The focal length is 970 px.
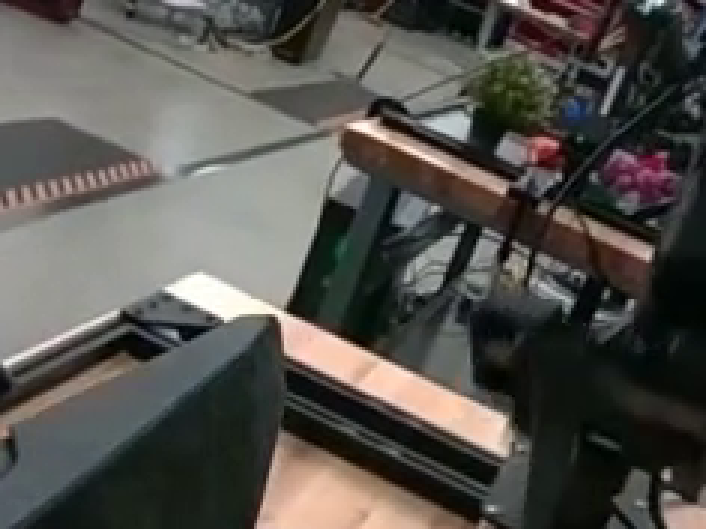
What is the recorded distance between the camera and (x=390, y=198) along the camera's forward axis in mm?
1940

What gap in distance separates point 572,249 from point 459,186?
0.752 ft

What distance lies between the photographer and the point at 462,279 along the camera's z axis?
2839mm

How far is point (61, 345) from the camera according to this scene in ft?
2.445

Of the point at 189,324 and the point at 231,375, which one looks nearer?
the point at 231,375

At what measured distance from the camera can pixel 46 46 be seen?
4.623m

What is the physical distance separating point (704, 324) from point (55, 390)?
483 millimetres

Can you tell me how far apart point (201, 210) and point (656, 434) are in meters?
3.133

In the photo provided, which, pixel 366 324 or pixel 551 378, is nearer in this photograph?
pixel 551 378

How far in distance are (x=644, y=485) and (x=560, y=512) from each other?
0.248ft

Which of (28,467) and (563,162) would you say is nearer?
(28,467)

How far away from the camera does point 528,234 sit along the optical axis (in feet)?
5.493

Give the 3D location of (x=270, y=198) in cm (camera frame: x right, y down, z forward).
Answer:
(-29.3, -25.4, 379.5)

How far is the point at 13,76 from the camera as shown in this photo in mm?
4107

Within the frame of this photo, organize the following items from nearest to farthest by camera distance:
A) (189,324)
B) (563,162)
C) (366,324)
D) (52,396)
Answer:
(52,396) < (189,324) < (563,162) < (366,324)

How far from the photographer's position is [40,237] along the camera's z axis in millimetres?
2900

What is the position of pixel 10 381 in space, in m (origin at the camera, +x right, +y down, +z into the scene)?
(-0.210, 0.072, 0.670)

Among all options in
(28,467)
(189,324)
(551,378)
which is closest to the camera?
(28,467)

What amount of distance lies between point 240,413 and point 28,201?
3150 millimetres

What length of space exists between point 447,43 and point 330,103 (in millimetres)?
768

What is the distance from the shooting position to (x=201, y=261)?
10.070ft

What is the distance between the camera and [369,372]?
86.7 cm

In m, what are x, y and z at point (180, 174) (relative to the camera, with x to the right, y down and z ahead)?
(-0.603, -0.332, 3.692)
